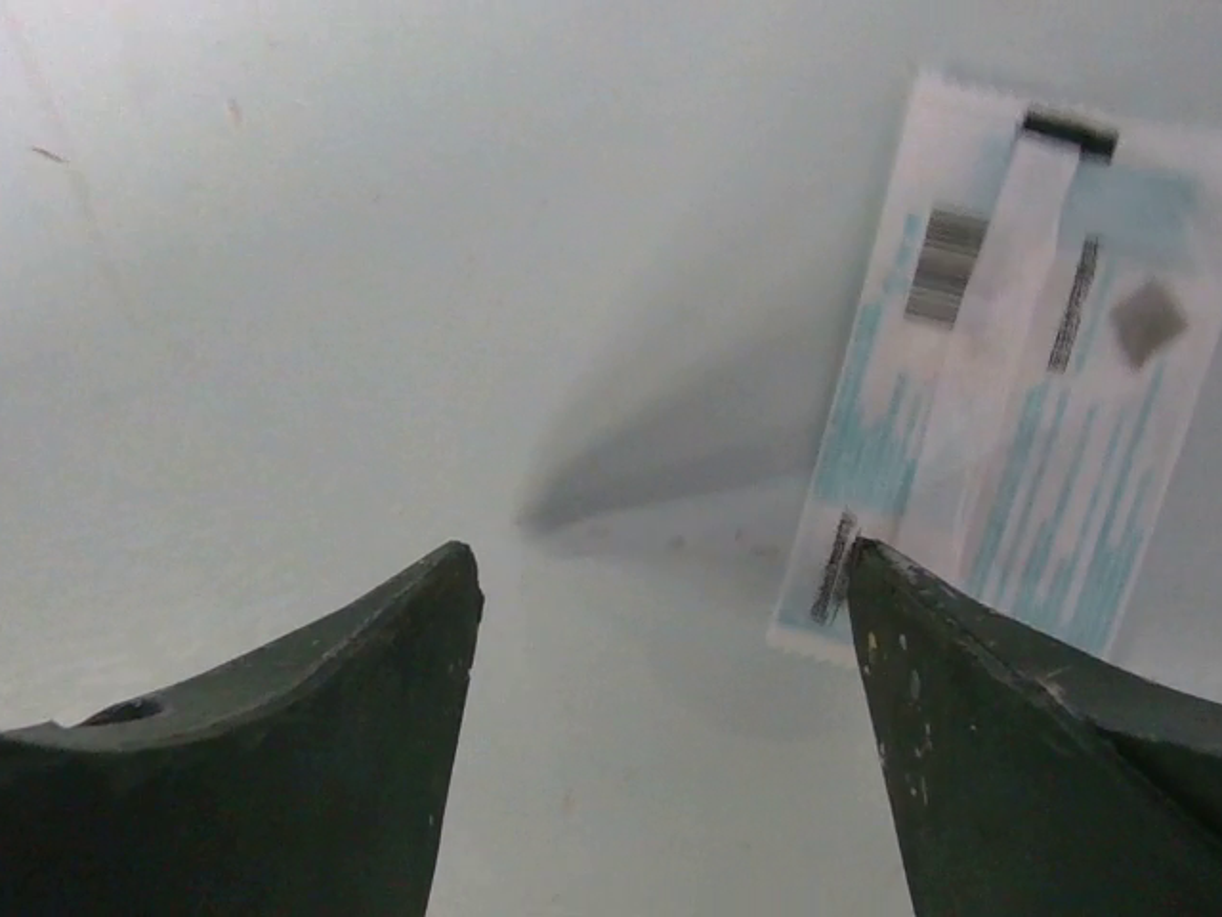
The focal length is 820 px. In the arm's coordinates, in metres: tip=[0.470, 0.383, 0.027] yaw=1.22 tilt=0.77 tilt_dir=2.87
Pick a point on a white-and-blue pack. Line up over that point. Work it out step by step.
White-and-blue pack: at (1072, 218)
Spot straight below the gripper: (665, 548)
Offset right in the image ≈ 0.070 m
Offset up in the image ≈ 0.060 m
Image right, in the arm's axes = (cos(yaw), sin(yaw)) = (cos(1.22), sin(1.22)) = (0.344, 0.939)
Image up, in the arm's axes = (-sin(yaw), cos(yaw)) = (-0.939, 0.344)
Move = offset right * image right + offset up * image up = 0.070 * (0.344, 0.939) + 0.060 * (-0.939, 0.344) = (-0.032, 0.086) m
New position = tip + move = (0.470, 0.383) + (-0.032, 0.086) = (0.438, 0.469) m
Distance to move = sqrt((-0.032)^2 + 0.086^2) = 0.092 m
Lined up before the move (within 0.02 m)? 0.092 >= 0.02, so no
